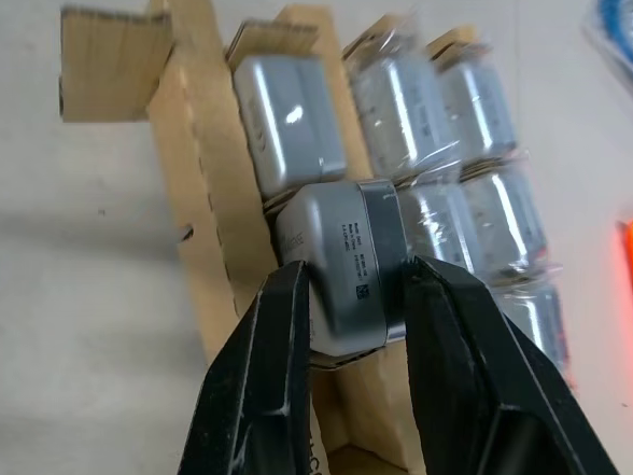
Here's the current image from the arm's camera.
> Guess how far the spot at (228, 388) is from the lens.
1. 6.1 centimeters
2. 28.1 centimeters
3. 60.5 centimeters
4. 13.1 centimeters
1
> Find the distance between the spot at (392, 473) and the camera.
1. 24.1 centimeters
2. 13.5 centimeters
2
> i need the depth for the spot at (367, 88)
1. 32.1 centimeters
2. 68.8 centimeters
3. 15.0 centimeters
3
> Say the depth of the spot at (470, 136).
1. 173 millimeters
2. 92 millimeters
1
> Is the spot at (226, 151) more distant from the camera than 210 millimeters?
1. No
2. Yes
1
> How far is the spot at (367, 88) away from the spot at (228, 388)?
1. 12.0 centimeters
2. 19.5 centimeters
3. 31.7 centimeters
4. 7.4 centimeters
1
